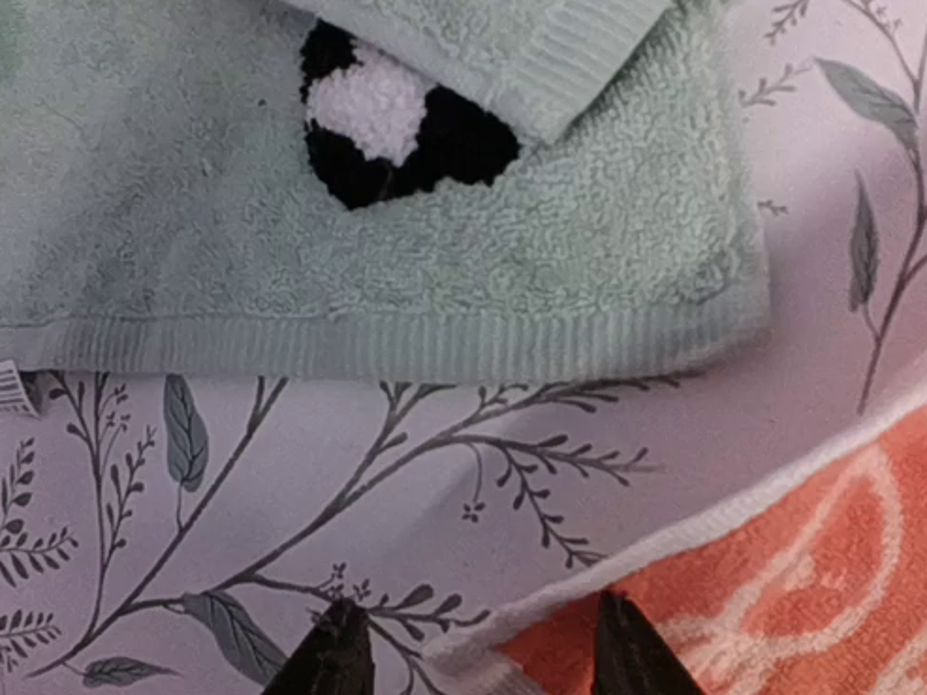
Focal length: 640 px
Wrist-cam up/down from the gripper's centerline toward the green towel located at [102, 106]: up
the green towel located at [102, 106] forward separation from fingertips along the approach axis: 107 millimetres
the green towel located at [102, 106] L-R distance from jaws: left: 111 millimetres
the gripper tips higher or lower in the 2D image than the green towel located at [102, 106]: lower
